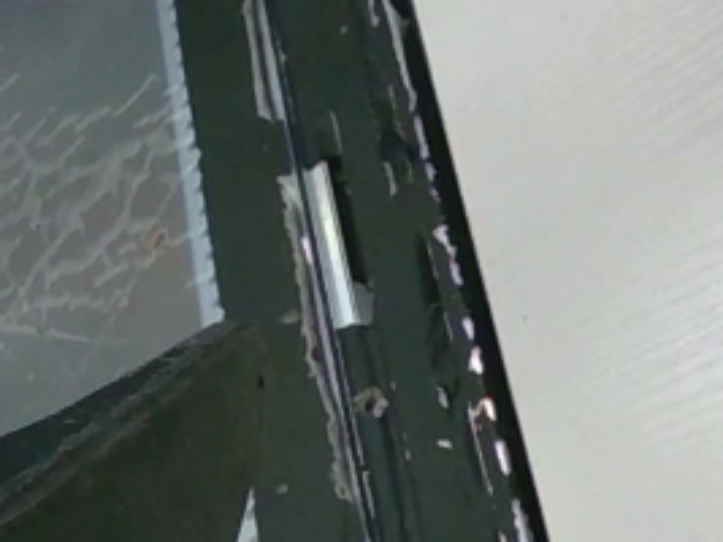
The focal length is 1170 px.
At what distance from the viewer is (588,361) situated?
360mm

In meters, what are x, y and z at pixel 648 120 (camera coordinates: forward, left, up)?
(0.360, -0.091, 0.048)

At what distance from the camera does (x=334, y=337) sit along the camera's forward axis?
1.439 feet

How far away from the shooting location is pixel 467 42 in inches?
16.71

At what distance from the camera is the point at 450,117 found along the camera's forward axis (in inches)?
16.63

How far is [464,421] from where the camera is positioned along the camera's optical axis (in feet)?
1.281

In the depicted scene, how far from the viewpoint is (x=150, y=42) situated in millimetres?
563

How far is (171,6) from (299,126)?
0.391 ft

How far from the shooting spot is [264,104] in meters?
0.493

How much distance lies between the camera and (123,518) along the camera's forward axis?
113 mm

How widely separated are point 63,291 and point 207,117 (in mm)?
113

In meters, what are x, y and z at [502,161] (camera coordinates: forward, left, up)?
(0.402, -0.049, 0.038)

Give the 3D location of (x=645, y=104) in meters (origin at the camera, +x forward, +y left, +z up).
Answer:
(0.363, -0.091, 0.053)

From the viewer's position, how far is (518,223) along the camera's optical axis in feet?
1.283

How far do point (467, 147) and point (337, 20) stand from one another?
3.73 inches

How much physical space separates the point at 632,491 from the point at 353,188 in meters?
0.166
